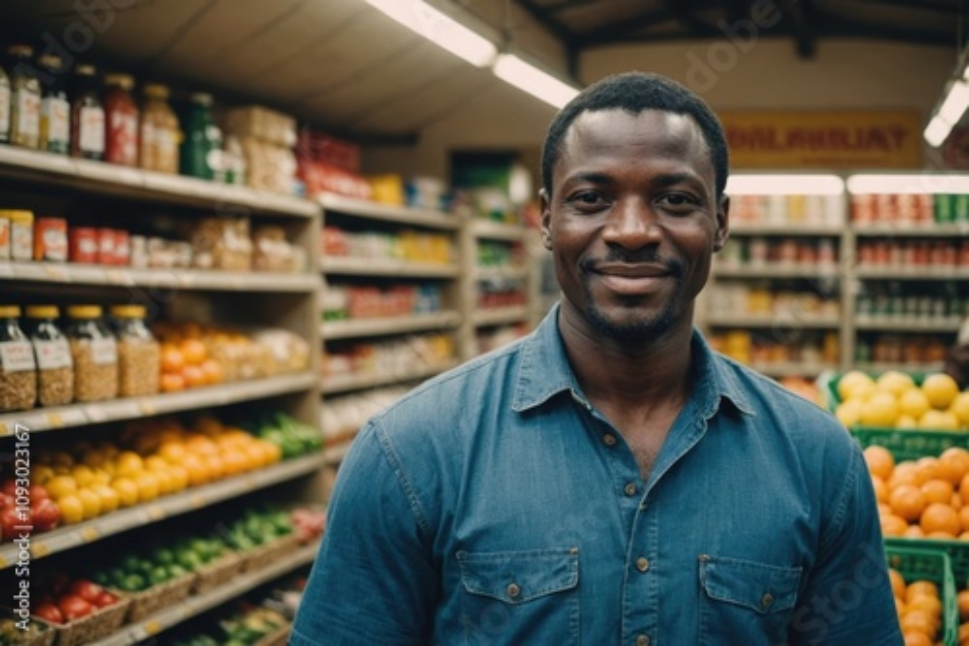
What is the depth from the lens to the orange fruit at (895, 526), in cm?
300.6
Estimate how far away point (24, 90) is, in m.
3.393
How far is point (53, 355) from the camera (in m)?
3.533
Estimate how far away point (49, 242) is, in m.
3.537
